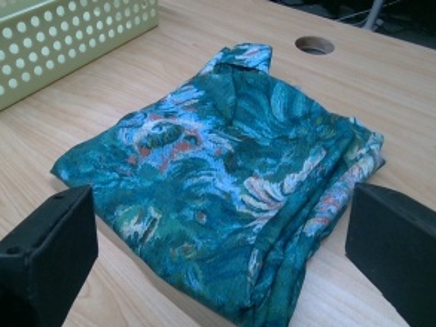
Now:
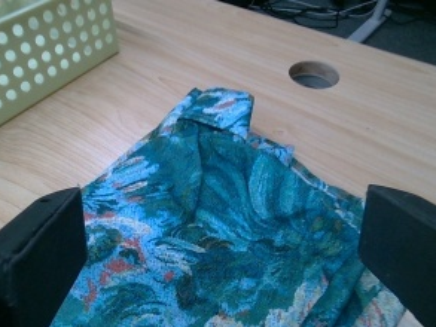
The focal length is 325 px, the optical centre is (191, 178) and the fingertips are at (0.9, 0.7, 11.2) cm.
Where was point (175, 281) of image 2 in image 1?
[223, 155]
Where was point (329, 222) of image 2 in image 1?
[327, 118]
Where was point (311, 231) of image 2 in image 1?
[315, 125]
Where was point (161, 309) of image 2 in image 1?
[213, 173]
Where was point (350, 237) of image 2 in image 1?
[340, 126]
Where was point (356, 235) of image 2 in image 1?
[344, 125]
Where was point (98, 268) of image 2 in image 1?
[169, 147]
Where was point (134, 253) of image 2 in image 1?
[194, 137]
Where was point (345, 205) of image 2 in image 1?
[338, 118]
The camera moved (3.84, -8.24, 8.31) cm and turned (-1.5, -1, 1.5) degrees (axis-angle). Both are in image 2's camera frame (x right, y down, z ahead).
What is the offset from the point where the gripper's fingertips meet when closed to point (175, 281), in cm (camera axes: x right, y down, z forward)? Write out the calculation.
In image 1: (223, 155)
Lens distortion: small
With the camera's turn undone = (223, 155) rotated by (1.5, 1, -1.5) degrees = (228, 145)
Parallax in y = 145 - 281 = -136 px
Pixels from centre = 145 - 178 = -33 px
Depth = (focal length * move down - pixels from centre * move ahead) / parallax = (325 * (-8.24) - (-33) * 8.31) / (-136) = (-2678 - (-274.23)) / (-136) = -2403.77 / (-136) = 17.7 cm
Right of the camera = (x - centre x) * depth / focal length = (175 - 191) * 17.7 / 325 = -0.9 cm
Down from the camera = (y - centre y) * depth / focal length = (281 - 178) * 17.7 / 325 = 5.6 cm
Offset = (right, down, depth) - fingertips = (-0.9, 5.6, 17.7) - (0.9, 0.7, 11.2) = (-1.8, 4.9, 6.5) cm
Would closing now pinch that exact spot? no
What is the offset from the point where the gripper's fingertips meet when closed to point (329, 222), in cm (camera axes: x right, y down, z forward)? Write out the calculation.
In image 1: (327, 118)
Lens distortion: small
With the camera's turn undone = (327, 118) rotated by (1.5, 1, -1.5) degrees = (333, 105)
Parallax in y = 105 - 222 = -117 px
Pixels from centre = 105 - 178 = -73 px
Depth = (focal length * move down - pixels from centre * move ahead) / parallax = (325 * (-8.24) - (-73) * 8.31) / (-117) = (-2678 - (-606.63)) / (-117) = -2071.37 / (-117) = 17.7 cm
Right of the camera = (x - centre x) * depth / focal length = (329 - 191) * 17.7 / 325 = 7.5 cm
Down from the camera = (y - centre y) * depth / focal length = (222 - 178) * 17.7 / 325 = 2.4 cm
Offset = (right, down, depth) - fingertips = (7.5, 2.4, 17.7) - (0.9, 0.7, 11.2) = (6.6, 1.7, 6.5) cm
Would closing now pinch that exact spot? no
